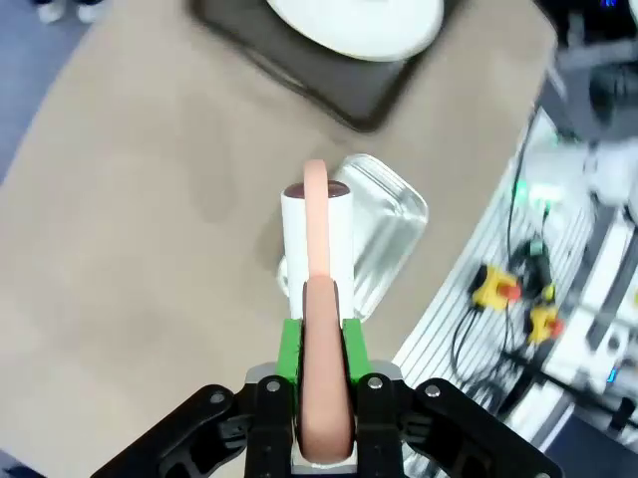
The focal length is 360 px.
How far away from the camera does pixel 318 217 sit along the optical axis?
0.178 metres

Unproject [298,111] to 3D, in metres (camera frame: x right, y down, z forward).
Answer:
(-0.023, -0.162, 0.418)

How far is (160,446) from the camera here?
0.260 ft

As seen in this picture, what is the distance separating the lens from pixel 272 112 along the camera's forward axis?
16.15 inches

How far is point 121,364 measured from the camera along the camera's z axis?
0.405 m

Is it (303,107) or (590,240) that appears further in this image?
(590,240)

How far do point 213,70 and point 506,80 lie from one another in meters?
0.457

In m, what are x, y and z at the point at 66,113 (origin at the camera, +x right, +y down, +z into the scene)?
(-0.298, -0.156, 0.335)

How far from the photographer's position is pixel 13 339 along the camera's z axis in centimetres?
35.2

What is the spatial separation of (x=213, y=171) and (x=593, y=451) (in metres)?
1.104

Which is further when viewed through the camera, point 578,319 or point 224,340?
point 578,319

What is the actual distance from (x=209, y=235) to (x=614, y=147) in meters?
0.732

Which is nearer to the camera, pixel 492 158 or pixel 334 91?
pixel 334 91

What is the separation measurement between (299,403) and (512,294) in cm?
66.4

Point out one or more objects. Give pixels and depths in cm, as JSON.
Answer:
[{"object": "tin", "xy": [384, 234], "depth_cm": 47.6}, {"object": "table", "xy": [151, 218], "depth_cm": 39.1}]

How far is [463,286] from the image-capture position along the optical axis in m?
0.723

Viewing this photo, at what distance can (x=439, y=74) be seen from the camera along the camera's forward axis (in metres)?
0.463

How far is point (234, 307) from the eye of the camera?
1.439 ft
